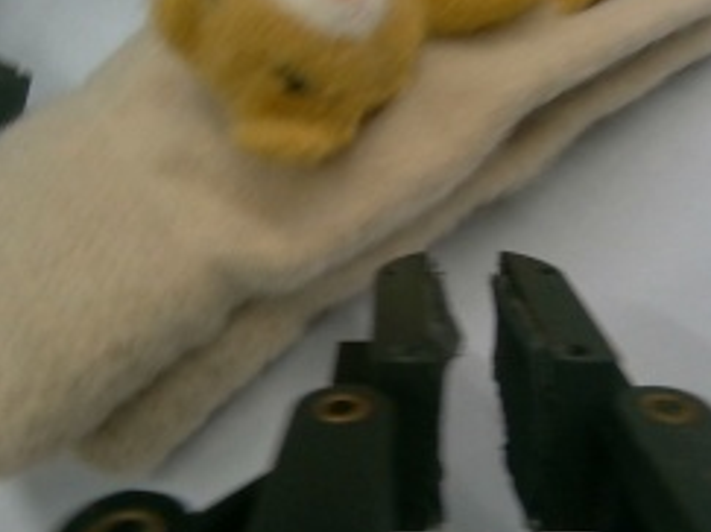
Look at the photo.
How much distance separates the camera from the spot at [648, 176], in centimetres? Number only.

14.1

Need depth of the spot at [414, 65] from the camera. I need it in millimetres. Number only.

120

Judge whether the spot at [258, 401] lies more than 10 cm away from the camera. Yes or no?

Yes.

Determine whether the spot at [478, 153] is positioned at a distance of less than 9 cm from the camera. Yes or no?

No.

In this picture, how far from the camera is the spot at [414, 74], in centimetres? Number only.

12.1

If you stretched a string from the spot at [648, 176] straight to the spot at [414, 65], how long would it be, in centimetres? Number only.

6.2

